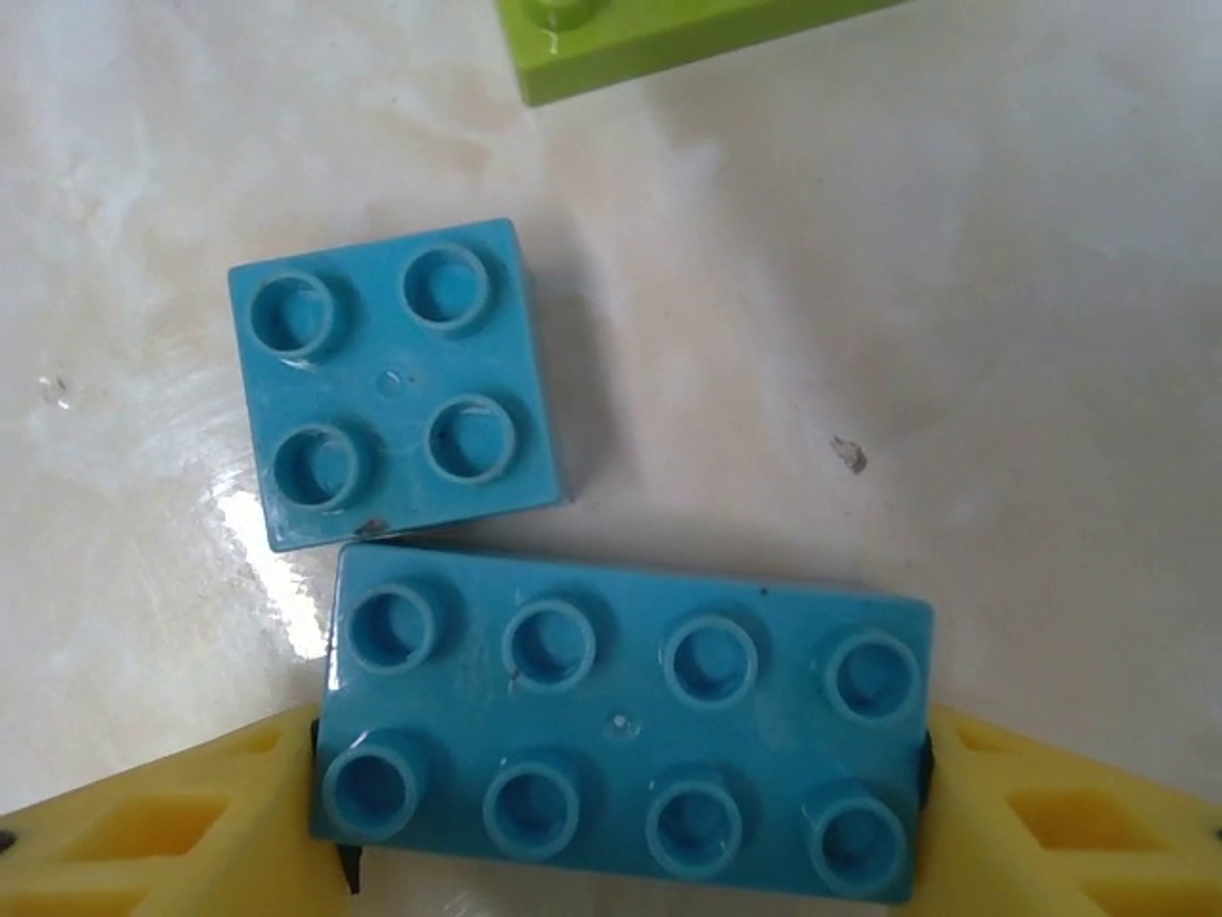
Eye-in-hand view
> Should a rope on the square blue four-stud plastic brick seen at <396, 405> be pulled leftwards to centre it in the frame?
No.
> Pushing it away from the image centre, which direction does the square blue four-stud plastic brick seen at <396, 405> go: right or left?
Left.
